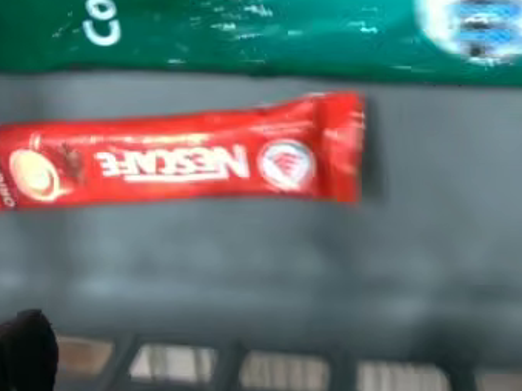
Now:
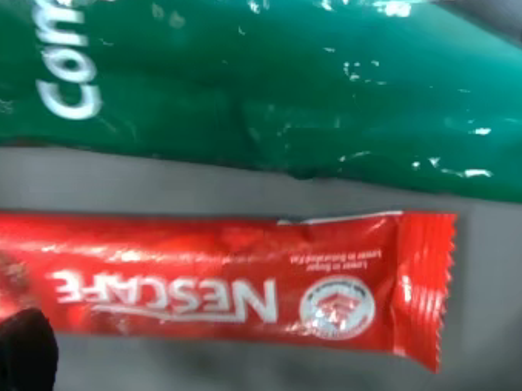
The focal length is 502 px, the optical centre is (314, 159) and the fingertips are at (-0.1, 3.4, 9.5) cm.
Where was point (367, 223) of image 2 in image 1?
[300, 102]
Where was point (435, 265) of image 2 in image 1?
[347, 127]
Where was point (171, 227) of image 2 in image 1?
[172, 116]
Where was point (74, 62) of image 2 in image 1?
[103, 5]
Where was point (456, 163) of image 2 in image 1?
[351, 53]
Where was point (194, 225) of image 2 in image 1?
[187, 114]
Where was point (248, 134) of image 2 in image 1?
[216, 45]
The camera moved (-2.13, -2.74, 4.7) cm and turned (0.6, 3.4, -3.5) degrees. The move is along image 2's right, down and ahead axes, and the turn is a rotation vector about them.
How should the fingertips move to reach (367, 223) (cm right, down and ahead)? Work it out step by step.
Same point in image 1: (300, 102)
Lens distortion: small
Without the rotation = (300, 102) rotated by (-0.6, -3.4, 3.5) degrees = (274, 105)
Disparity in y = 105 - 223 = -118 px
Pixels from centre = 105 - 159 = -54 px
Depth = (focal length * move down - pixels from centre * move ahead) / disparity = (502 * (-2.74) - (-54) * 4.7) / (-118) = (-1375.48 - (-253.8)) / (-118) = -1121.68 / (-118) = 9.5 cm
Right of the camera = (x - centre x) * depth / focal length = (367 - 314) * 9.5 / 502 = 1.0 cm
Down from the camera = (y - centre y) * depth / focal length = (223 - 159) * 9.5 / 502 = 1.2 cm
Offset = (right, down, depth) - fingertips = (1.0, 1.2, 9.5) - (-0.1, 3.4, 9.5) = (1.1, -2.2, 0.0) cm
Would closing now pinch that exact spot? no
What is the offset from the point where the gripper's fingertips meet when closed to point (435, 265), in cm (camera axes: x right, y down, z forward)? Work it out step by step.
Same point in image 1: (347, 127)
Lens distortion: small
Without the rotation = (347, 127) rotated by (-0.6, -3.4, 3.5) degrees = (319, 133)
Disparity in y = 133 - 265 = -132 px
Pixels from centre = 133 - 159 = -26 px
Depth = (focal length * move down - pixels from centre * move ahead) / disparity = (502 * (-2.74) - (-26) * 4.7) / (-132) = (-1375.48 - (-122.2)) / (-132) = -1253.28 / (-132) = 9.5 cm
Right of the camera = (x - centre x) * depth / focal length = (435 - 314) * 9.5 / 502 = 2.3 cm
Down from the camera = (y - centre y) * depth / focal length = (265 - 159) * 9.5 / 502 = 2.0 cm
Offset = (right, down, depth) - fingertips = (2.3, 2.0, 9.5) - (-0.1, 3.4, 9.5) = (2.4, -1.4, 0.0) cm
Would closing now pinch that exact spot? maybe
